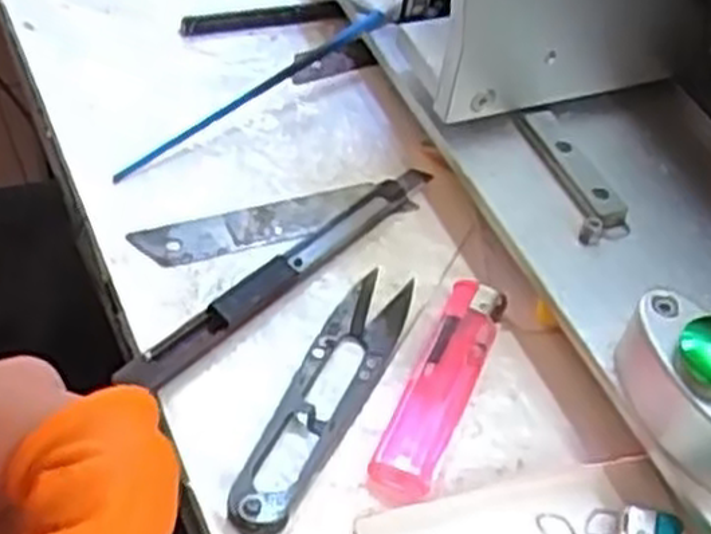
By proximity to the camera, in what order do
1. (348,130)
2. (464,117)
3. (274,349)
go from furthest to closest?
(348,130), (464,117), (274,349)

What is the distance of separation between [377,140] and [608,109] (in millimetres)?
90

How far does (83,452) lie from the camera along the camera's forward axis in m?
0.138

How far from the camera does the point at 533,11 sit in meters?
0.321

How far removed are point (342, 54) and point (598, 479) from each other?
207 mm

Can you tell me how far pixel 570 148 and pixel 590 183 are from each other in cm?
1.5

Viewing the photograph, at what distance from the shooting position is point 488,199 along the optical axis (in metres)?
0.348

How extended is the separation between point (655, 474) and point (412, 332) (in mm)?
87

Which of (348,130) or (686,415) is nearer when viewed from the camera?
(686,415)

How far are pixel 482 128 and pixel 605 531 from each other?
5.84 inches

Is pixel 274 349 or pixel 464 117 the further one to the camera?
pixel 464 117

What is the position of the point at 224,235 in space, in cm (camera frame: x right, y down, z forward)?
(-4.5, -1.1, 34.9)

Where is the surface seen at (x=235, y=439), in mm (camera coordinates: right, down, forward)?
(-34, 49, 295)

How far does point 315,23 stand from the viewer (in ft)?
1.412

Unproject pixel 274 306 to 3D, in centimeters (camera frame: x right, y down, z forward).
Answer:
(-2.6, 1.3, 32.7)

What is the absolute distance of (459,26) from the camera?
12.85 inches

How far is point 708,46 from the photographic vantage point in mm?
368

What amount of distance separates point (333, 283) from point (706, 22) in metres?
0.163

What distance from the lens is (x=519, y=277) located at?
0.340 m

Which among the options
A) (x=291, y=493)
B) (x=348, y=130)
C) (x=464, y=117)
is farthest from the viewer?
(x=348, y=130)

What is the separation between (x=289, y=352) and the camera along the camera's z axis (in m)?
0.320

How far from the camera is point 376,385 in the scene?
317 millimetres

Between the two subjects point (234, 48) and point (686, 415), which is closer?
point (686, 415)
